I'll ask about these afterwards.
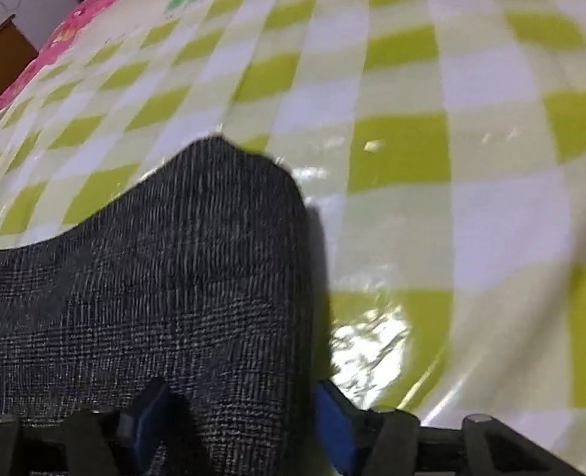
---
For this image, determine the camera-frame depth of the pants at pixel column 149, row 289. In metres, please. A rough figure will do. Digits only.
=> 0.16
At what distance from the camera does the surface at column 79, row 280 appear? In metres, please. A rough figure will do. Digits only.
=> 0.17
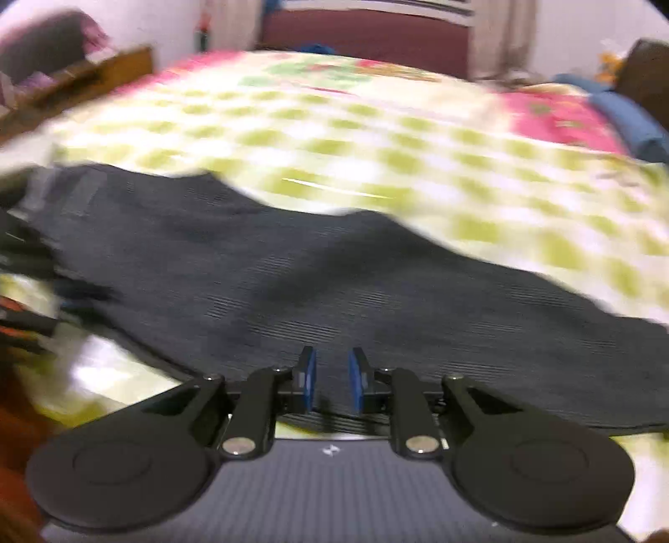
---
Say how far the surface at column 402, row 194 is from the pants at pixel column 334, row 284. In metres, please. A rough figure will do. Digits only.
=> 0.17
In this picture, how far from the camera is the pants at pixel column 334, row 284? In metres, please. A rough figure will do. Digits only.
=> 0.24
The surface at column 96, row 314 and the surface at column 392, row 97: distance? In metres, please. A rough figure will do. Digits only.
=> 0.73
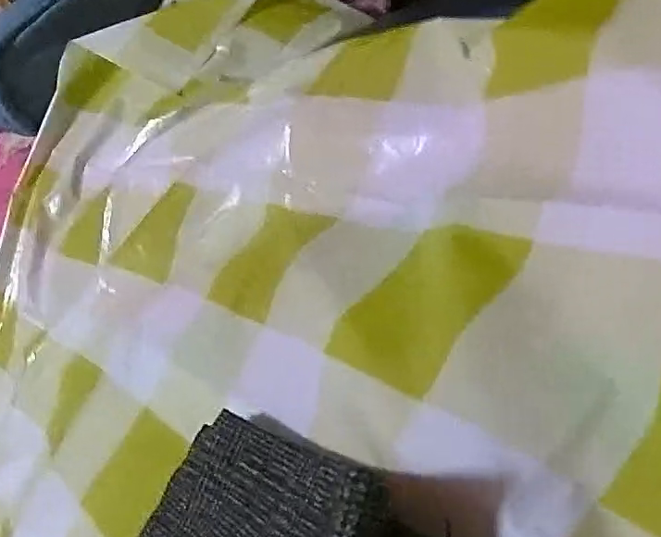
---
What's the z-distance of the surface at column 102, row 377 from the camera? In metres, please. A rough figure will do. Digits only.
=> 0.35
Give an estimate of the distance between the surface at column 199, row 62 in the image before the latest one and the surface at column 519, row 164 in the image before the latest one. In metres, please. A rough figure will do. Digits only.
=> 1.28
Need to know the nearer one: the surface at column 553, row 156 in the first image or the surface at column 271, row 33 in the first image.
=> surface at column 553, row 156 in the first image
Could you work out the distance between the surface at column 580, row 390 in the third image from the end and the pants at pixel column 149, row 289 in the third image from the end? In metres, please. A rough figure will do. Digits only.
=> 0.16
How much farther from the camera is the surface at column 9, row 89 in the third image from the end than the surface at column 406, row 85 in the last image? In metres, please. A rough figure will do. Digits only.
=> 0.65
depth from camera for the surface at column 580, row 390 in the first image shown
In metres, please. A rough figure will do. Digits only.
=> 0.12
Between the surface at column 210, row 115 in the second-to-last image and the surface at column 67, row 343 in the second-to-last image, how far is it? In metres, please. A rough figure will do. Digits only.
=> 0.50
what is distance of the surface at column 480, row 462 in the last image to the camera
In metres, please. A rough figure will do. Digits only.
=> 0.15
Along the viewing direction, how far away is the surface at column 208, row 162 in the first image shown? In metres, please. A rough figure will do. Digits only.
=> 0.18
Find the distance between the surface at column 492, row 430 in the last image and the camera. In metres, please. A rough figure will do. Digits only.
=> 0.16
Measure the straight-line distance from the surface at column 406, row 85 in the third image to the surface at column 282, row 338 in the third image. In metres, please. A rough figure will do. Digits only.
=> 0.12
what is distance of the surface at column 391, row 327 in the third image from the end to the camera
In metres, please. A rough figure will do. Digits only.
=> 0.16
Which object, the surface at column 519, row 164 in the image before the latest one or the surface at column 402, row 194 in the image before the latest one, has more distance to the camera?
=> surface at column 519, row 164 in the image before the latest one
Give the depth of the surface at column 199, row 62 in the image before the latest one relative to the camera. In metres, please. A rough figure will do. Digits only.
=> 0.99
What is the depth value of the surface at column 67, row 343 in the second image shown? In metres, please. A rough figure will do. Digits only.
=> 0.19
